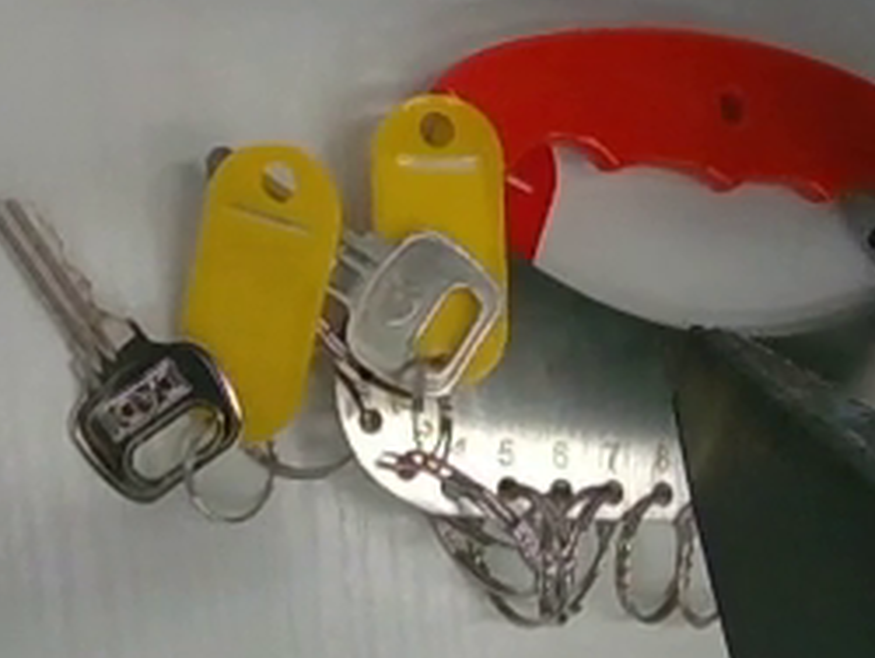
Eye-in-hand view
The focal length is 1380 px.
(1) Which direction, left or right, would the red clip need to go to end up on the other side of the small yellow-headed key at (267,246) as seen by the camera?
Solution: Left
(2) To find the red clip in a copy of this photo rotated 180 degrees, should you look on the left or right?
Solution: Left
